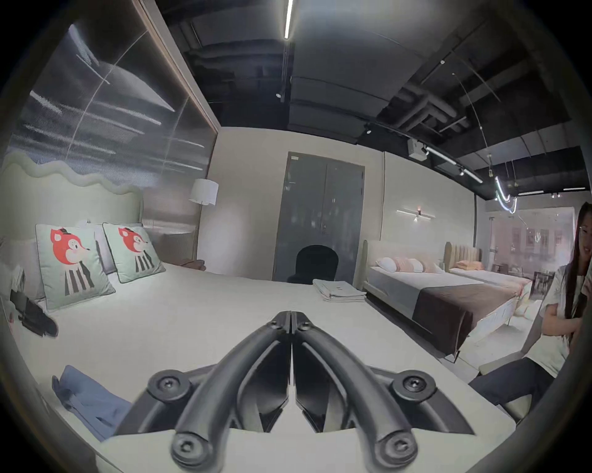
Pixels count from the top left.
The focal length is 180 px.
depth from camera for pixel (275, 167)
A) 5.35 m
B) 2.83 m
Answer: B
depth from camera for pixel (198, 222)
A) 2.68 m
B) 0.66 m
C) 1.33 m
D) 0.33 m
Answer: A
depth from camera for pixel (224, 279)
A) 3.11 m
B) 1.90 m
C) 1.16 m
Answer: C
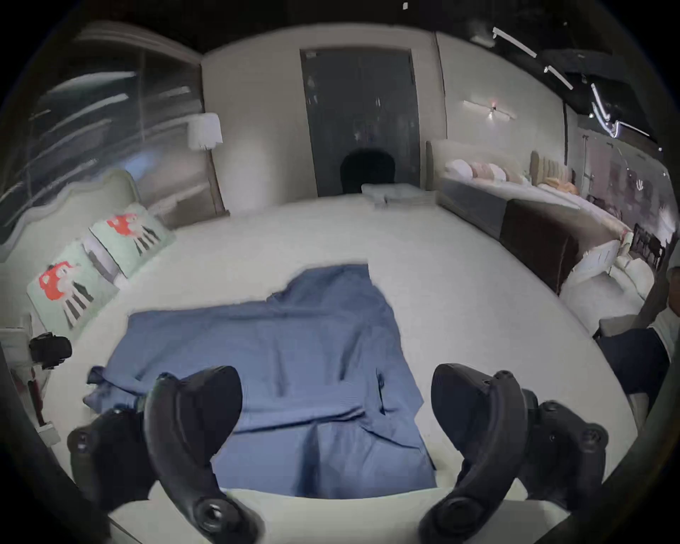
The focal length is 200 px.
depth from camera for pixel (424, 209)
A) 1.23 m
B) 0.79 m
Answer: B
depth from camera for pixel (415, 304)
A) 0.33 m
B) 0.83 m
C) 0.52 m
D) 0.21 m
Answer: A
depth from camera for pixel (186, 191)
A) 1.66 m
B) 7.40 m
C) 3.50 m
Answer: A
